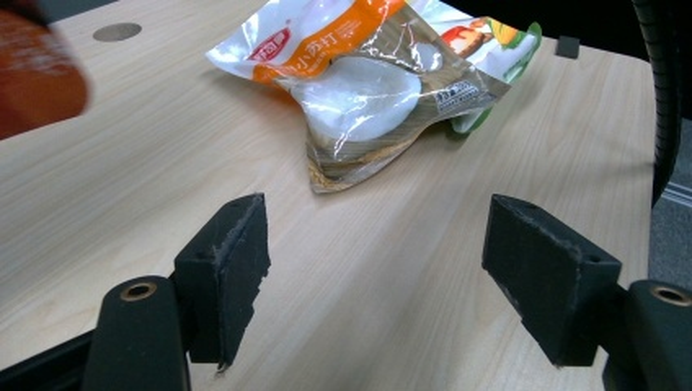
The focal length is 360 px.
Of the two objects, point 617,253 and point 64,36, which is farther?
point 64,36

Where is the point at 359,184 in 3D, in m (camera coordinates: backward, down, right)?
(-0.237, -0.007, 0.009)

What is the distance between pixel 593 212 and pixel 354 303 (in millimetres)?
163

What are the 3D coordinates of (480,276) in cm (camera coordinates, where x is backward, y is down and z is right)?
(-19.3, 4.4, 7.3)

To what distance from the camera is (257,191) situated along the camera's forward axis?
0.764 ft

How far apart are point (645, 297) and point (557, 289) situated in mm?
15

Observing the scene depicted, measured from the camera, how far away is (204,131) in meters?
0.274

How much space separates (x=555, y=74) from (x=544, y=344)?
334mm

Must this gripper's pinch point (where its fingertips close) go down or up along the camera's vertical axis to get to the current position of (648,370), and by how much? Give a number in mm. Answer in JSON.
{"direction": "down", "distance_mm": 20}

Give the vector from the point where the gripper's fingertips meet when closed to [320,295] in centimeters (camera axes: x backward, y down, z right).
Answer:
(-7.1, 4.5, -2.3)

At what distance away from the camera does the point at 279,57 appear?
0.301 meters

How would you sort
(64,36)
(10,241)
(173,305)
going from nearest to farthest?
(173,305)
(10,241)
(64,36)

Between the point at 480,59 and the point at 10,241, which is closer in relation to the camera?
the point at 10,241

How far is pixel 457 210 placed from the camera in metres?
0.222

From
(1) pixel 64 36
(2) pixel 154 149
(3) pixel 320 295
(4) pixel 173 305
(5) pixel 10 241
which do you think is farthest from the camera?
(1) pixel 64 36

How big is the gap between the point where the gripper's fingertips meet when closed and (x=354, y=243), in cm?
9.5

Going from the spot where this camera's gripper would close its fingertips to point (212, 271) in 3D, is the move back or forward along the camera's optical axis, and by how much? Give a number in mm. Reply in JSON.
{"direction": "back", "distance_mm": 46}

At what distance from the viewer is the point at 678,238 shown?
3.112 ft

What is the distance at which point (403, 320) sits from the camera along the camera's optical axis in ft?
0.579

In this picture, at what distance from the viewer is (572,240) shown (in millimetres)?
75

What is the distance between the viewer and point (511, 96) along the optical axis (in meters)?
0.308

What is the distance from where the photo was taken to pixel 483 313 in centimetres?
17.9

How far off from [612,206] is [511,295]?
0.186m

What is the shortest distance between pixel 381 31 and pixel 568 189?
0.179m

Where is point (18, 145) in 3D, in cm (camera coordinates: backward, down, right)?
(-26.2, -3.7, -24.4)

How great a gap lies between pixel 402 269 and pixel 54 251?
0.650ft

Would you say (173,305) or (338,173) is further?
(338,173)
